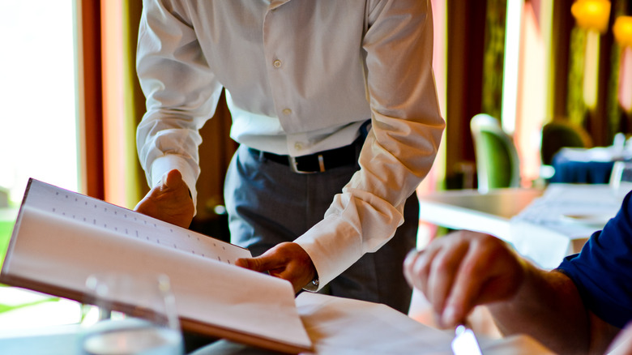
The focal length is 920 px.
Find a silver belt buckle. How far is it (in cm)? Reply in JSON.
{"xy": [296, 167], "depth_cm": 162.1}
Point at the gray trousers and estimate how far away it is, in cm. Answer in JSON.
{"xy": [304, 206], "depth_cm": 162.9}
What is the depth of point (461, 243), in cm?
110.8
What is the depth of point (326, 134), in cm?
160.1
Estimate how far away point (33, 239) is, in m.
1.043
